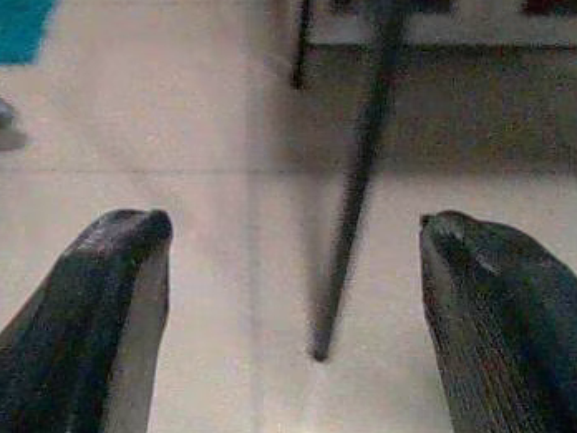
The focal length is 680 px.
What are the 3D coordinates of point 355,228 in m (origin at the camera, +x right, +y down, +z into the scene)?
(0.069, 0.011, 0.719)

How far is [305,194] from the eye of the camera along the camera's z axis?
3.459 feet

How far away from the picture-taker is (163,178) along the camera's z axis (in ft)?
3.472

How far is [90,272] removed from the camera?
0.239 feet

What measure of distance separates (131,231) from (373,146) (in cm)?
57.1

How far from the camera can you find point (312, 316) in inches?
36.51

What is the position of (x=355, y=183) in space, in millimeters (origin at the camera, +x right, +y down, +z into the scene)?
(66, -34, 680)

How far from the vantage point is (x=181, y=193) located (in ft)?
3.415

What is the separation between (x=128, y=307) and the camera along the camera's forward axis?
7.0 cm

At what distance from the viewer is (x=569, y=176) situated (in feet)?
3.637

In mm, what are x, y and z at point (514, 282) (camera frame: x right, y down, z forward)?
(24, 7, 76)

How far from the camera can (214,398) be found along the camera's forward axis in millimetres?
853

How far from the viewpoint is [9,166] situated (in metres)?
1.053
